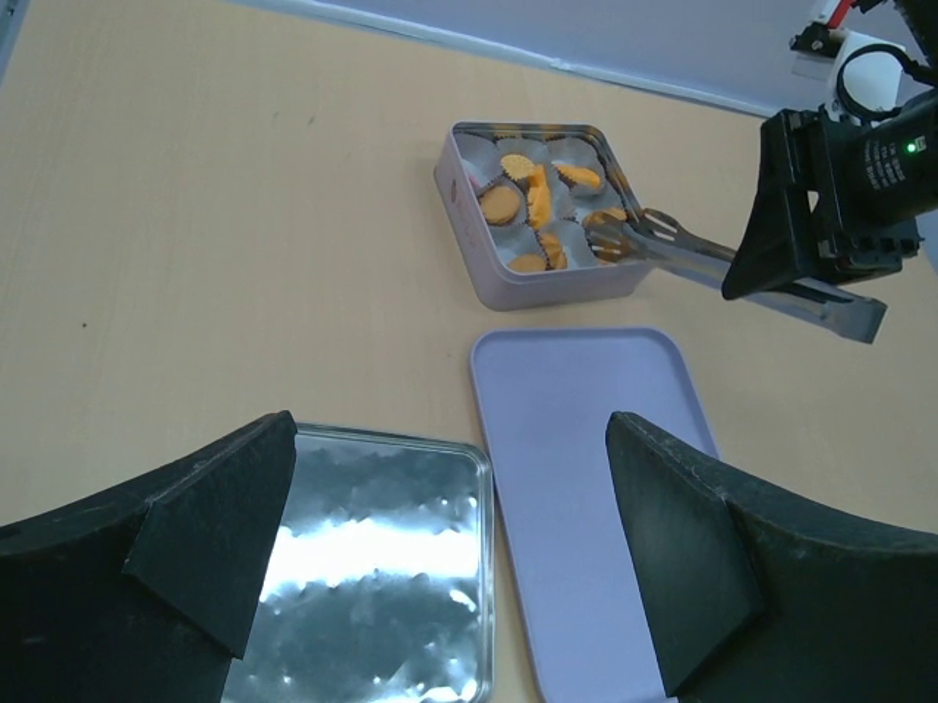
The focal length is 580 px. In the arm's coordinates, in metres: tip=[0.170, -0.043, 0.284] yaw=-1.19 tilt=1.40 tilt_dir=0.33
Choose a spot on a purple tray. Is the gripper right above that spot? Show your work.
Purple tray: at (551, 387)
Where the gripper would land: (342, 577)
Gap right in the image: about 0.165 m
Gap up in the image: about 0.164 m
Image right, in the arm's axes = (cos(yaw), sin(yaw)) = (cos(-1.19), sin(-1.19)) = (0.372, -0.928)
Image up, in the arm's axes = (-sin(yaw), cos(yaw)) = (0.928, 0.372)
Move = gap right * image right + gap up * image up = 0.165 * (0.372, -0.928) + 0.164 * (0.928, 0.372) = (0.214, -0.092) m
Goal = tip + move = (0.170, -0.043) + (0.214, -0.092) = (0.384, -0.135) m
Distance to move = sqrt(0.214^2 + (-0.092)^2) = 0.233 m
Lined up (within 0.02 m)? 0.233 >= 0.02, so no
